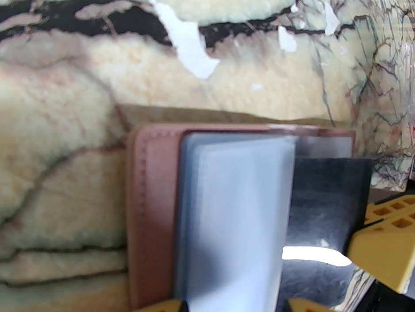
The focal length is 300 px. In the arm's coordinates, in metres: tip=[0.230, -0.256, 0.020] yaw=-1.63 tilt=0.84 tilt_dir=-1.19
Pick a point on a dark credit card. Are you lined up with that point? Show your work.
Dark credit card: at (323, 204)
Where the gripper would land if lowered straight down: (209, 295)
Gap right in the image ≈ 0.059 m
Gap up in the image ≈ 0.024 m
Image right, in the arm's axes = (cos(yaw), sin(yaw)) = (cos(-1.63), sin(-1.63)) = (-0.059, -0.998)
Image up, in the arm's axes = (-sin(yaw), cos(yaw)) = (0.998, -0.059)
Move = gap right * image right + gap up * image up = 0.059 * (-0.059, -0.998) + 0.024 * (0.998, -0.059) = (0.020, -0.060) m
Target = tip + move = (0.230, -0.256) + (0.020, -0.060) = (0.250, -0.316) m
Distance to move = sqrt(0.020^2 + (-0.060)^2) = 0.063 m
Lined up (within 0.02 m)? 0.063 >= 0.02, so no
